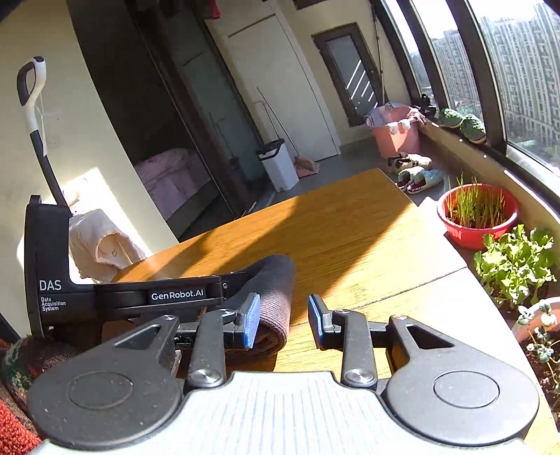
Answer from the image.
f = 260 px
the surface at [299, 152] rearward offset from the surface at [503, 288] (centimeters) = 186.9
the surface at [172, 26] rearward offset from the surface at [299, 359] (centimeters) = 141.2
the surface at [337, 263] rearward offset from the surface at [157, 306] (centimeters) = 9.3
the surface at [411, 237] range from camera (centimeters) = 23.2
